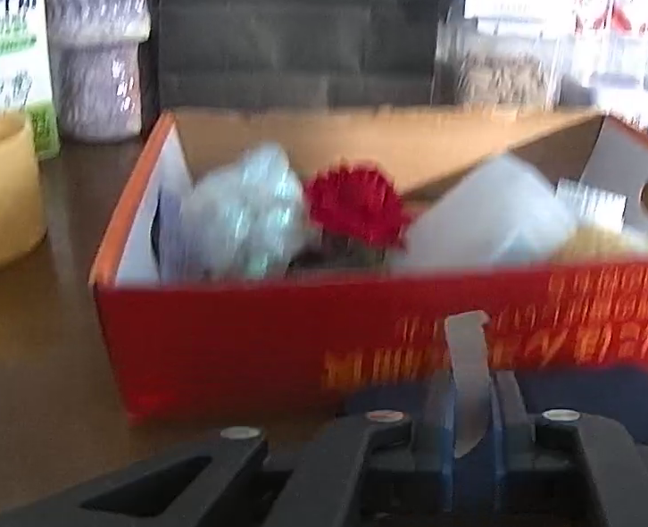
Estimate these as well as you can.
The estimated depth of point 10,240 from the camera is 40.2 centimeters.
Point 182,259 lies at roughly 33.7 centimeters from the camera.
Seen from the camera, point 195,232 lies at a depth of 31.5 centimeters.
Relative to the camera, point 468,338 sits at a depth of 14.0 centimeters.
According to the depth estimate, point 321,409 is 28.2 centimeters from the camera.
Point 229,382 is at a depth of 27.0 centimeters.
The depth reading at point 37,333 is 34.0 centimeters.
